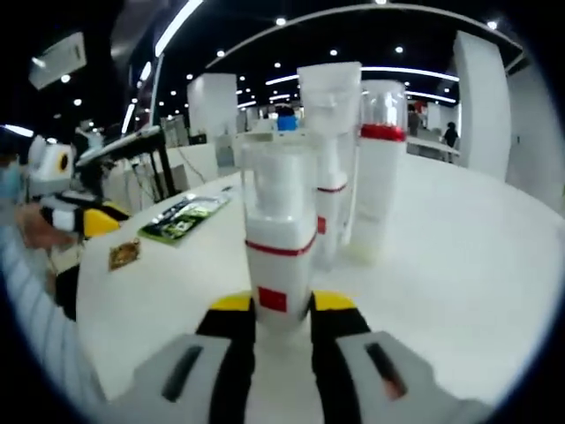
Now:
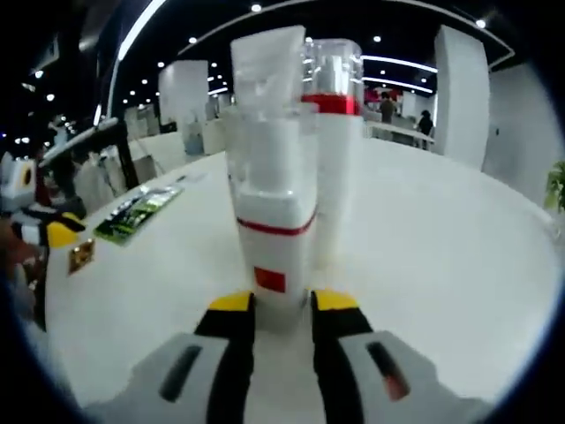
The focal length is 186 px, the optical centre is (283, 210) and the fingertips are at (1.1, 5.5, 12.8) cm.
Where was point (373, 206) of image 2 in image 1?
[408, 216]
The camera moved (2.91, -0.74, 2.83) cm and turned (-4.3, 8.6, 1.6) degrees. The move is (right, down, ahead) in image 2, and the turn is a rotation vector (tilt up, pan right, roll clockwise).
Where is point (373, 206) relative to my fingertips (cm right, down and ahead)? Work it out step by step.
Same point in image 1: (408, 216)
Lens distortion: too large to triangulate
Estimated depth ≈ 23.8 cm
Right of the camera ≈ 12.6 cm
Down from the camera ≈ -0.6 cm
Offset = (right, down, depth) - fingertips = (12.6, -0.6, 23.8) - (1.1, 5.5, 12.8) = (11.5, -6.1, 11.0) cm
If I closed now, would that point be between the fingertips? no
